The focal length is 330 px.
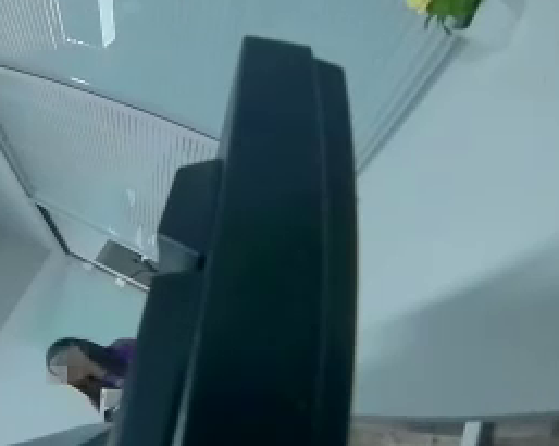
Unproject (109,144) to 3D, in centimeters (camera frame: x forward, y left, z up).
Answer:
(108.8, 60.0, 30.6)

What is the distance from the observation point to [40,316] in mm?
2067

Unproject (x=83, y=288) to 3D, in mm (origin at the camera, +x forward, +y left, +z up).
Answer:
(2330, 1589, -521)

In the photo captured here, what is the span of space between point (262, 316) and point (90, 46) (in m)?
1.01

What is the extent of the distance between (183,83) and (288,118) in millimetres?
848

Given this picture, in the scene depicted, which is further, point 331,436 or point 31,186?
point 31,186

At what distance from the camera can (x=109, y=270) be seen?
2.42m

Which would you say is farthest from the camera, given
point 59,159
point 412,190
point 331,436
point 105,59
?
point 59,159

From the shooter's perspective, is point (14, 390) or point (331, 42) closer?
point (331, 42)

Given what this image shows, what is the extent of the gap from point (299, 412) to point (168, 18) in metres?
0.84

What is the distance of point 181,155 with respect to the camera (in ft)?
3.45

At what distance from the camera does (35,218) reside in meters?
1.81

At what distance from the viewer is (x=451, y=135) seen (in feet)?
1.66

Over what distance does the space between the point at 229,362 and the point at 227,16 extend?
766mm

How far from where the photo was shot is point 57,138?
110.9 cm

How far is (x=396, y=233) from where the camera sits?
59.4 cm

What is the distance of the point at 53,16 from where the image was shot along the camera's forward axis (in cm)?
69.2

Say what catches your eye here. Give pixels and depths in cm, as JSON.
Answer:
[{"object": "keyboard", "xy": [249, 349], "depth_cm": 5.3}]
